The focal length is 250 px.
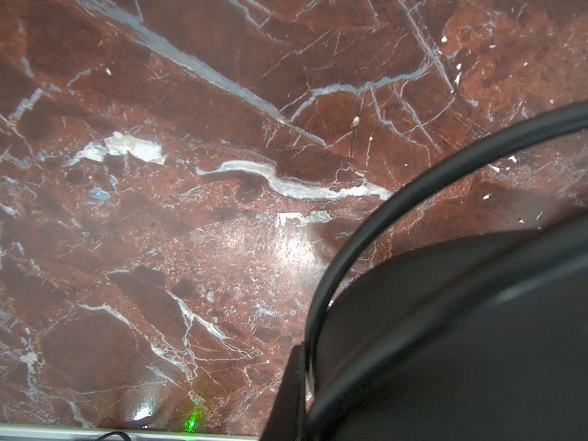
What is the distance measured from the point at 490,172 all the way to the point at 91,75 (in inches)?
9.17

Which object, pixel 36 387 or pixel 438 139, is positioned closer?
pixel 438 139

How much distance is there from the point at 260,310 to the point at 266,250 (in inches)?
1.86

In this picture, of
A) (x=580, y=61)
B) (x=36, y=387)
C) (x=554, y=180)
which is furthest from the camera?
(x=36, y=387)

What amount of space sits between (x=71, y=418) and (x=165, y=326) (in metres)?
0.134

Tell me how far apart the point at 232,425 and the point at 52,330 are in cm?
16.1

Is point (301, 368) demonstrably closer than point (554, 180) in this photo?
Yes

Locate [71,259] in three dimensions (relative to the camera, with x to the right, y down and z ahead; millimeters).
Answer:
(-146, 24, 177)

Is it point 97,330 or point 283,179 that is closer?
point 283,179

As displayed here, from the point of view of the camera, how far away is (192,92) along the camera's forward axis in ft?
0.454

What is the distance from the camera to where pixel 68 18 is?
130mm

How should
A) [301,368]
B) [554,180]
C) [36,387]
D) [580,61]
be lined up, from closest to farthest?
[301,368]
[580,61]
[554,180]
[36,387]

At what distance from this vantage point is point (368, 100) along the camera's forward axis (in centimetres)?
13.5

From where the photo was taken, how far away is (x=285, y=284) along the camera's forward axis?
17.8cm

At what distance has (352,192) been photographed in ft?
0.505

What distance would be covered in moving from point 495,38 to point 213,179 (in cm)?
17.3

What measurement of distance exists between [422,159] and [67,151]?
0.680 feet

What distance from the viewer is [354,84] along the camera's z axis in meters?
0.133

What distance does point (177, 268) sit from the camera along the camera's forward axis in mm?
177

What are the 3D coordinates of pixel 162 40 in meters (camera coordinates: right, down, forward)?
(-0.066, -0.085, 0.131)

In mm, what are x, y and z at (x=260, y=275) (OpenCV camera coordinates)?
(-23, 36, 177)

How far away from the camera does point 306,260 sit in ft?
0.562

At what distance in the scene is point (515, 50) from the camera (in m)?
0.124
